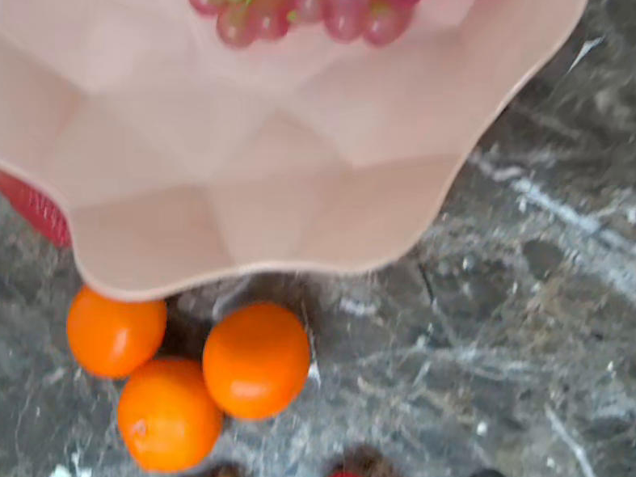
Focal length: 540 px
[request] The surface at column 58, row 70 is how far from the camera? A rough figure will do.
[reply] 238 mm
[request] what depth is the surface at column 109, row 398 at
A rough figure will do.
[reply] 265 mm
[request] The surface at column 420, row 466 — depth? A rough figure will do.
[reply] 233 mm
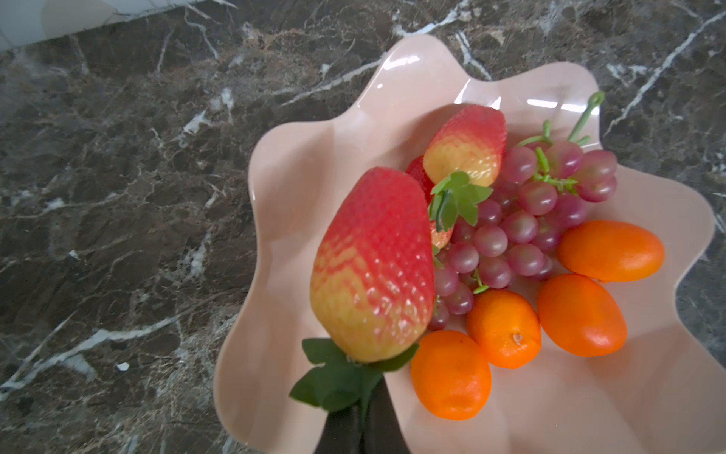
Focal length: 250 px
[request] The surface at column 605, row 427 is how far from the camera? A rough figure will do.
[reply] 138 mm
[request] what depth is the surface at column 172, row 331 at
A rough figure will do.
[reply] 157 mm
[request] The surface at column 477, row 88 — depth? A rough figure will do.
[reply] 154 mm
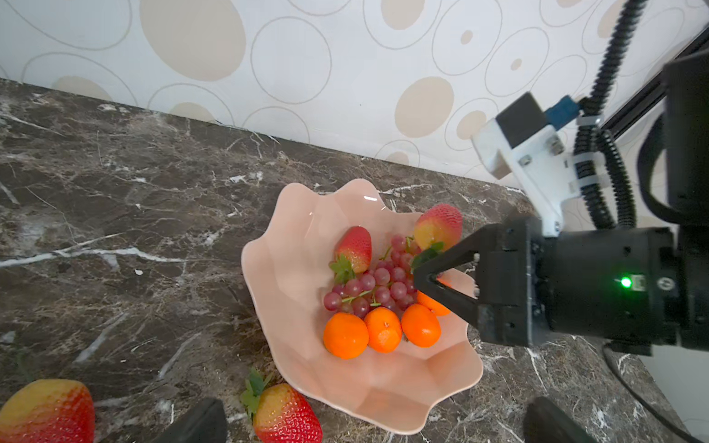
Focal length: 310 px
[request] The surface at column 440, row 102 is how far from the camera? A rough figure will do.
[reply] 526 mm
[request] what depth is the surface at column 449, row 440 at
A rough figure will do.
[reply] 293 mm
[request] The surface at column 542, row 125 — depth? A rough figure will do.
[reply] 188 mm
